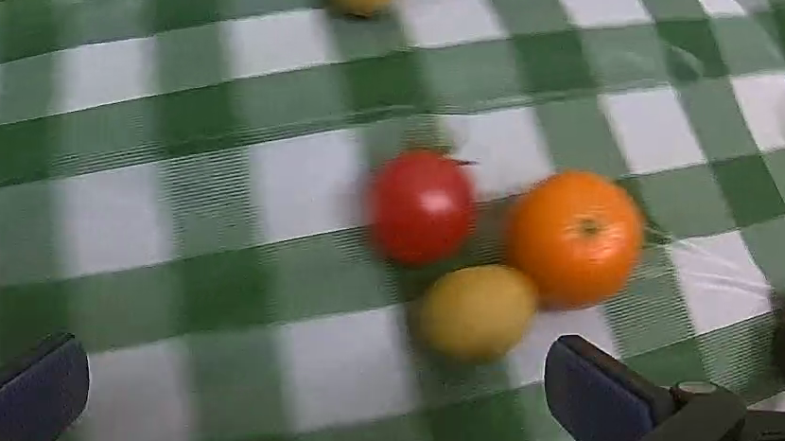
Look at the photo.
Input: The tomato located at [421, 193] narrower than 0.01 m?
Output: no
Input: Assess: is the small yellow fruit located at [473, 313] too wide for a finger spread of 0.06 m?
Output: no
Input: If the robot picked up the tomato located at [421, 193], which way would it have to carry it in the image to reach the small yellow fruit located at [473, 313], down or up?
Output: down
